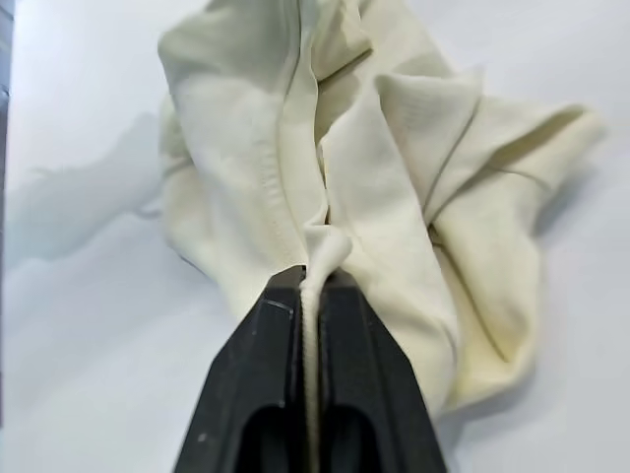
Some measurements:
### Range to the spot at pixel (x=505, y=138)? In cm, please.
10cm from the camera.

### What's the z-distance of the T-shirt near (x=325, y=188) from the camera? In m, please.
The T-shirt near (x=325, y=188) sits about 0.12m away.

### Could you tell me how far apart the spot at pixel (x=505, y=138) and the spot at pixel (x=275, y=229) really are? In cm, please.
About 9cm, straight-line.

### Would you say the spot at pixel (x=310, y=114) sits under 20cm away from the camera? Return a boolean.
true

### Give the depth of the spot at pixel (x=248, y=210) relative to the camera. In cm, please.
12cm or so.

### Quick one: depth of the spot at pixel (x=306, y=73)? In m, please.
Somewhere near 0.14m.

